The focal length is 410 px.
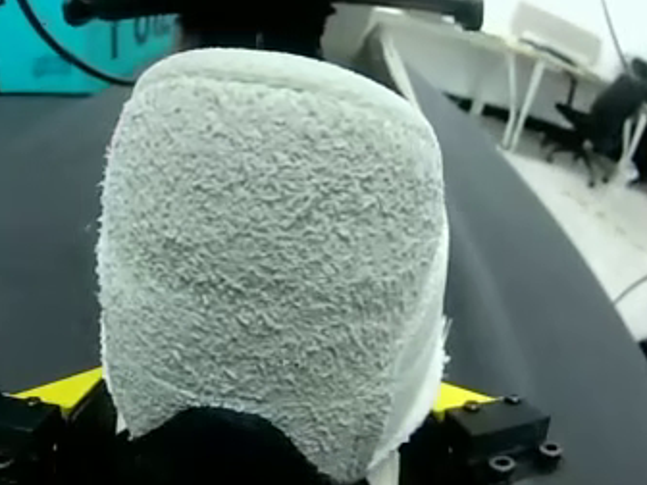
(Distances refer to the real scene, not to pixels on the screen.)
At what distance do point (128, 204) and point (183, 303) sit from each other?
0.061ft

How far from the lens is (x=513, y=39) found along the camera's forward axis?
260.6cm

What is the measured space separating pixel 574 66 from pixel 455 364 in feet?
11.729

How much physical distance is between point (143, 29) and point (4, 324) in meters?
0.407

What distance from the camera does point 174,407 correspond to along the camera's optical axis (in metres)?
0.063

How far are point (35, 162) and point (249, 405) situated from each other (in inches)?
10.07

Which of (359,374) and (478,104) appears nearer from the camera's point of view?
(359,374)

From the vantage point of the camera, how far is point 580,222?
2094 millimetres

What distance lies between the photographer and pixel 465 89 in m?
3.127

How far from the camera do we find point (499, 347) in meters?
0.176

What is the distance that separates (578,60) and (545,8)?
0.603 metres

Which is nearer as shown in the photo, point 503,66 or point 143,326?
point 143,326

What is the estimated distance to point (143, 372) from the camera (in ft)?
0.208

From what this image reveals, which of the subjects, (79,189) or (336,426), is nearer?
(336,426)

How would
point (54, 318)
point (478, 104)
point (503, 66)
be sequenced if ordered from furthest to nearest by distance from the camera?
point (478, 104)
point (503, 66)
point (54, 318)

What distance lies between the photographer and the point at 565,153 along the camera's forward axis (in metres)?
2.988

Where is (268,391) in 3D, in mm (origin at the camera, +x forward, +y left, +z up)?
(64, 8, -25)

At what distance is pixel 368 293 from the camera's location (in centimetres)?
6.4

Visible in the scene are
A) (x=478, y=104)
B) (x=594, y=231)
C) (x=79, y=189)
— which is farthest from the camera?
(x=478, y=104)

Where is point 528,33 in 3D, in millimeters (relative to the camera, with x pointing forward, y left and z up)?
(2832, -1829, 1719)

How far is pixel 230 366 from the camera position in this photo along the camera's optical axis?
0.206 feet

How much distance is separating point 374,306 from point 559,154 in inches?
140.22

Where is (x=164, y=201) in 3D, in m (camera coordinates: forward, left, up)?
(0.059, 0.024, 0.006)
